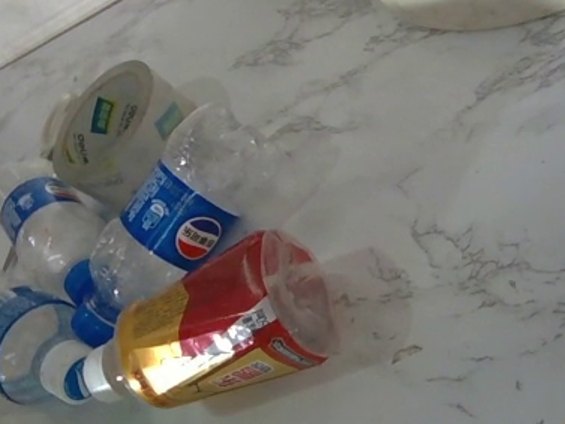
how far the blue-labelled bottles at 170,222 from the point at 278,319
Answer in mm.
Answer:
roughly 102 mm
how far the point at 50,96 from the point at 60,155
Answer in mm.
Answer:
roughly 208 mm
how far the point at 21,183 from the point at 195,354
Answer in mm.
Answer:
roughly 232 mm
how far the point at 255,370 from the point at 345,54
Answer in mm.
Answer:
roughly 207 mm
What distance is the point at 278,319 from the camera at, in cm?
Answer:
I'd estimate 24.3 cm.
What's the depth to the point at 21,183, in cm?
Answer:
Depth: 41.9 cm.
